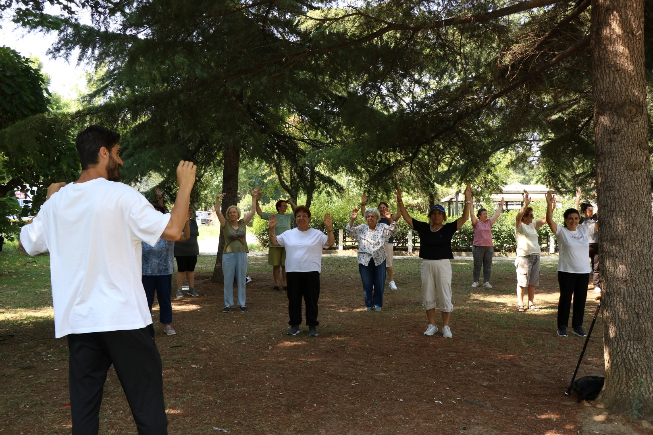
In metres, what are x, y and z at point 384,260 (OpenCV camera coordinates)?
(1.01, 0.75, 9.27)

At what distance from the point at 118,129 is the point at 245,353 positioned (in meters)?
3.63

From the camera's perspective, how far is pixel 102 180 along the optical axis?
271 centimetres

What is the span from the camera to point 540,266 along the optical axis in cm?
1767

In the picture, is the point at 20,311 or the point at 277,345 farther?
the point at 20,311

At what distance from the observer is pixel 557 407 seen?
4.85 m

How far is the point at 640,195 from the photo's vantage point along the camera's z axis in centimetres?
454

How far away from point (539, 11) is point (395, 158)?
3237 millimetres

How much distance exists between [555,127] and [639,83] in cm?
338

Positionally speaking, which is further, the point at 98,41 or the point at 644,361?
the point at 98,41

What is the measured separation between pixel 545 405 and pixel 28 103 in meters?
7.02

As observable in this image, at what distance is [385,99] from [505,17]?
1.89 metres

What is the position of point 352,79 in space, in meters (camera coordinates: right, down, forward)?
(0.35, -1.91, 7.37)

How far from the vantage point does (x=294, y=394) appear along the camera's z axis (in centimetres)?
514

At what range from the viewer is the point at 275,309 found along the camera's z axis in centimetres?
964

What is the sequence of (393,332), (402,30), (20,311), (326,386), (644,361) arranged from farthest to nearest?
(20,311) → (393,332) → (402,30) → (326,386) → (644,361)

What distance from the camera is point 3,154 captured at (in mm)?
6781

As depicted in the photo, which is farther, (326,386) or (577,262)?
(577,262)

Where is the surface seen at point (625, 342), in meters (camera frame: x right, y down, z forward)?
(2.55, 1.07, 4.54)

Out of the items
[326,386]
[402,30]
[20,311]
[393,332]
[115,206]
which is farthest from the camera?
[20,311]

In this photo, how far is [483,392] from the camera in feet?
17.1

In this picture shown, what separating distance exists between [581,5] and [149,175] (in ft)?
31.5

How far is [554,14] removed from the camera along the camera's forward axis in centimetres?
727
